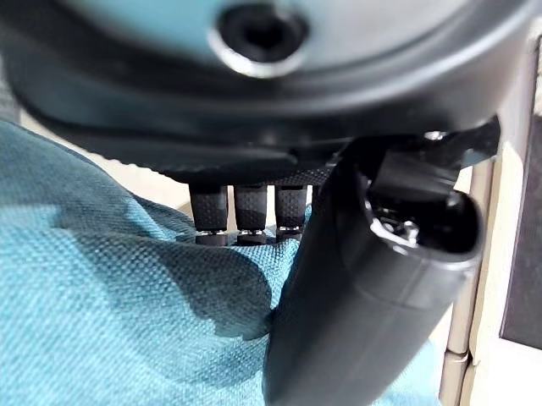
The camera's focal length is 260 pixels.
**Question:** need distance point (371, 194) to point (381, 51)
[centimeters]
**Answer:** 2.9 centimeters

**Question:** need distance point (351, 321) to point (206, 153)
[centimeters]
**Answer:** 5.4 centimeters

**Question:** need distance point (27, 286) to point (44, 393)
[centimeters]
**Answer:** 2.6 centimeters

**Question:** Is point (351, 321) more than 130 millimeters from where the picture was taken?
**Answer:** no

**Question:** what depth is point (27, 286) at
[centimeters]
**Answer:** 6.1 centimeters

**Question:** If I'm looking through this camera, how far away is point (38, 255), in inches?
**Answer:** 2.5 inches

